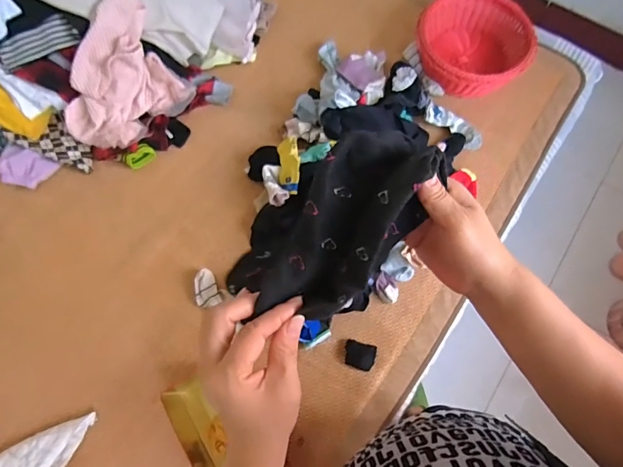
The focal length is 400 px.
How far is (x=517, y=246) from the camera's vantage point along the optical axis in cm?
133.0

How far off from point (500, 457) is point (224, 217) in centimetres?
75.3

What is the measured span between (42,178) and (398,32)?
946 mm

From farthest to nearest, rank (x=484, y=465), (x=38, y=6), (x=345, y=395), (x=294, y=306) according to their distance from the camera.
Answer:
(x=38, y=6)
(x=345, y=395)
(x=484, y=465)
(x=294, y=306)

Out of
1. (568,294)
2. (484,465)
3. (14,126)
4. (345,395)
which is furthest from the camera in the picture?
(568,294)

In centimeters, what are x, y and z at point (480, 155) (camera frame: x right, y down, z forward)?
(40.7, -18.6, 94.3)

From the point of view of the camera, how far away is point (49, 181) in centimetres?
99.5

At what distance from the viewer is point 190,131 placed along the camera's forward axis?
1.029m

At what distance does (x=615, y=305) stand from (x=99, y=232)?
4.953 ft

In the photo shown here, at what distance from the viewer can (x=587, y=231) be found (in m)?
1.325

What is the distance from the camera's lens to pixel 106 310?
93.2cm

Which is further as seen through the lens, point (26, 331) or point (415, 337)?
point (26, 331)

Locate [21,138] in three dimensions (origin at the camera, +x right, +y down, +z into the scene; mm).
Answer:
(-677, -219, 1010)

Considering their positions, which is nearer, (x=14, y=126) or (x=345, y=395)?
(x=345, y=395)

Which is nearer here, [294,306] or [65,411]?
[294,306]

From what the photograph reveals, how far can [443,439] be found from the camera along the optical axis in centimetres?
39.3

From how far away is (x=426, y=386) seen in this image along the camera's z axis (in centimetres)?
127.8

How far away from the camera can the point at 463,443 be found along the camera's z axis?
1.251ft

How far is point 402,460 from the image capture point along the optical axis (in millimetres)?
376

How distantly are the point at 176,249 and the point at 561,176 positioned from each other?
4.176 ft

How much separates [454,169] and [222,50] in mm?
662

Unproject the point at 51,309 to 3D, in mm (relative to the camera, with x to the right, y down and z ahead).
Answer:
(-574, 171, 935)

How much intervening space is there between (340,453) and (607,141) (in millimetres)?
1415
